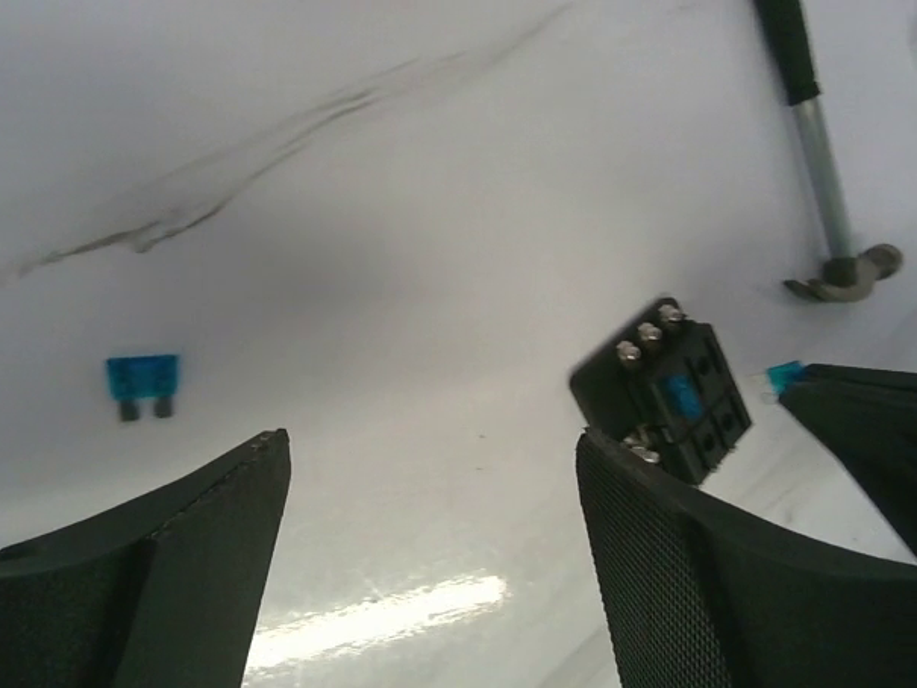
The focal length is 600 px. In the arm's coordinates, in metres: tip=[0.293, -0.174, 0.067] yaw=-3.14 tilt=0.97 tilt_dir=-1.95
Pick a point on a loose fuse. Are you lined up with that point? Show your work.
Loose fuse: at (141, 382)
Where the gripper would land, going straight down: (330, 417)
Gap right in the image ≈ -0.058 m
Gap up in the image ≈ 0.013 m
Image right, in the arm's axes = (cos(yaw), sin(yaw)) = (cos(-3.14), sin(-3.14)) = (-1.000, -0.002)
Image up, in the arm's axes = (-sin(yaw), cos(yaw)) = (0.002, -1.000)
Move = gap right · image right + gap up · image up = -0.058 · (-1.000, -0.002) + 0.013 · (0.002, -1.000) = (0.058, -0.013) m
Goal = tip + move = (0.293, -0.174) + (0.058, -0.013) = (0.351, -0.187) m
Length of the move = √(0.058² + (-0.013)²) = 0.059 m
Lined up (within 0.02 m)? 0.059 ≥ 0.02, so no
